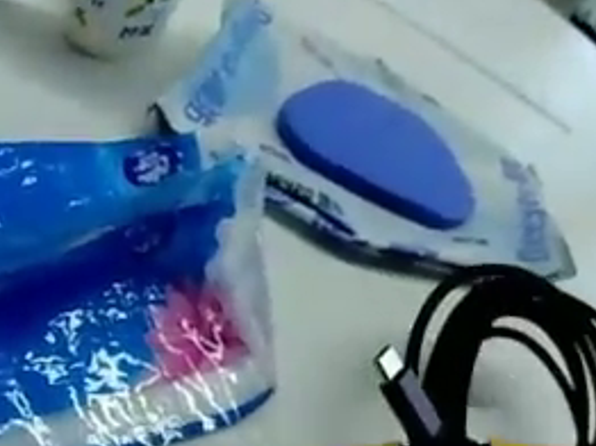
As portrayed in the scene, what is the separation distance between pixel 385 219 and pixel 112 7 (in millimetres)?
154

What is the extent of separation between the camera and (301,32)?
25.5 cm

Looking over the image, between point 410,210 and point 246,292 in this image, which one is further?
point 410,210

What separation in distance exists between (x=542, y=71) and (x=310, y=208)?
452mm

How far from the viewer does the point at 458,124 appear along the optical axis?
0.282m

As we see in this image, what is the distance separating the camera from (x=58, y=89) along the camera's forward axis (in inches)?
7.18

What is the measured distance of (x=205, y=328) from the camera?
0.483 feet

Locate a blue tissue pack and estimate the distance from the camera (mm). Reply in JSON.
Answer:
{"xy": [42, 306], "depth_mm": 125}

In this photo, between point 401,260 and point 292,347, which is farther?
point 401,260

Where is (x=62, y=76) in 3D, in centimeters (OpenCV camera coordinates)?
(-10.7, -6.2, 18.8)

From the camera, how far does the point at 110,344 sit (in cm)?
13.2

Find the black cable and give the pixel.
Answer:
(531,362)

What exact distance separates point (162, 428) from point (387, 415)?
0.264 ft

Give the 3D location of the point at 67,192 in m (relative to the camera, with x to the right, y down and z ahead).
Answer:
(-0.080, -0.011, 0.153)

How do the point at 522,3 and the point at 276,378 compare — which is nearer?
the point at 276,378

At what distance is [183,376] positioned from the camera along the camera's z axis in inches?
5.37

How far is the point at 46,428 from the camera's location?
0.364 feet

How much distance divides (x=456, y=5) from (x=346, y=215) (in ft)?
1.313

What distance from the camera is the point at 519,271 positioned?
0.159 m
